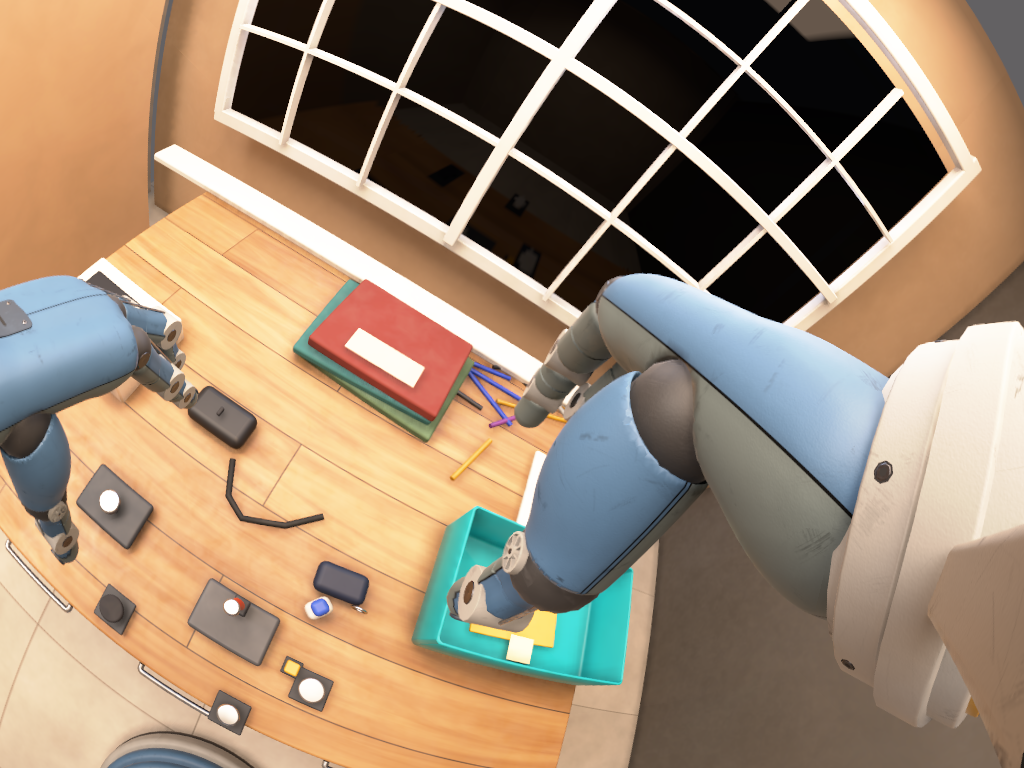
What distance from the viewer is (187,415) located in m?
0.602

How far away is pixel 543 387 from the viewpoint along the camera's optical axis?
0.279 meters

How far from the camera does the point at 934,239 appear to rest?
2.687 ft

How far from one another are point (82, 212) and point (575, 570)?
1975mm

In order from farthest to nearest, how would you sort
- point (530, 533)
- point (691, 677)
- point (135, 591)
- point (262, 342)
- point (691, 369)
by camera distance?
point (691, 677), point (262, 342), point (135, 591), point (530, 533), point (691, 369)

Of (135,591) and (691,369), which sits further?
(135,591)

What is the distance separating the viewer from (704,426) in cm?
9.6

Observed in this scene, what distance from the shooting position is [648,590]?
5.932ft

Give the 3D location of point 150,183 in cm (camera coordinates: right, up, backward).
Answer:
(-191.6, 106.3, -147.5)

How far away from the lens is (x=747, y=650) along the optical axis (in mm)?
1181

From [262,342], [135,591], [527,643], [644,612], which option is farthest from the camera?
[644,612]

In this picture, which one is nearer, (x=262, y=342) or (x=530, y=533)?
(x=530, y=533)

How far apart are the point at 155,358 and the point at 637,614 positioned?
201.4 centimetres

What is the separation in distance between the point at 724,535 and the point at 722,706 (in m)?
0.768

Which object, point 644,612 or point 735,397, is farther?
point 644,612

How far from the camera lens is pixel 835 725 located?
696 millimetres

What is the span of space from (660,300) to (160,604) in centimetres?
74.6

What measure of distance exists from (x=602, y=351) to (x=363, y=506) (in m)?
0.624

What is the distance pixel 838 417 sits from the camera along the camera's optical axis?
6.5 cm

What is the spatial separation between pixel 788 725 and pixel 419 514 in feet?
4.498

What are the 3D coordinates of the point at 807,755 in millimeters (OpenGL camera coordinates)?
(905, -1137, -697)

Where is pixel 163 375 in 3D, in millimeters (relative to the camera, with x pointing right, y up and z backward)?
(-255, 6, -236)

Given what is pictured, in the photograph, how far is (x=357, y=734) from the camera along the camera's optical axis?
468mm
